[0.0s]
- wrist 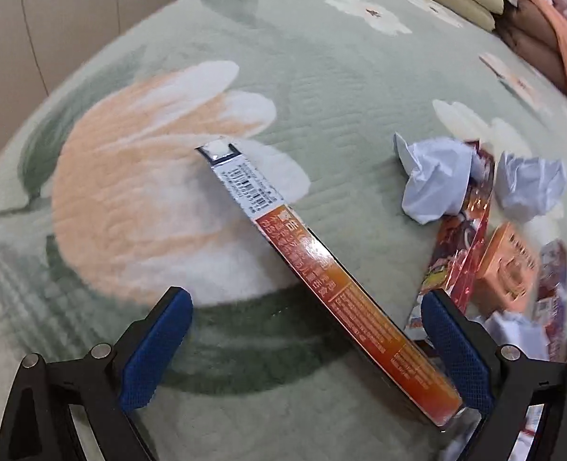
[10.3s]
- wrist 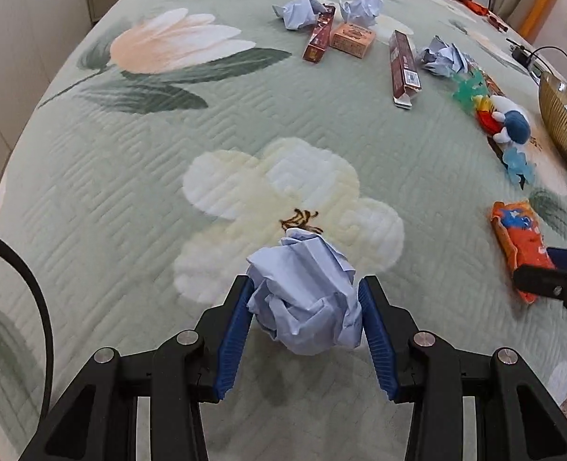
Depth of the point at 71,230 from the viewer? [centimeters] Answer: The point at 71,230 sits about 13.8 cm away.
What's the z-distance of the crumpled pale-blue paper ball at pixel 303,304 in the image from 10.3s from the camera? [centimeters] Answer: Roughly 9.4 cm from the viewpoint.
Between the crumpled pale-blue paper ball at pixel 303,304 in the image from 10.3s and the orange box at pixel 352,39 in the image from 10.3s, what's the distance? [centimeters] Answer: Approximately 27.7 cm.
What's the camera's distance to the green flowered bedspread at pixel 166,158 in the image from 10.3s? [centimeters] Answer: The depth is 16.8 cm.
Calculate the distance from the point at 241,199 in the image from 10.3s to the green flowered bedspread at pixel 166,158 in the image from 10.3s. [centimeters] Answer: Looks like 5.8 cm.
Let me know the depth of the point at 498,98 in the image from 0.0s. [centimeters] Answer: Estimated at 27.8 cm.
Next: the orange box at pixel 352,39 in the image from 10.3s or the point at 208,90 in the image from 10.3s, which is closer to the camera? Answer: The closer one is the point at 208,90 in the image from 10.3s.
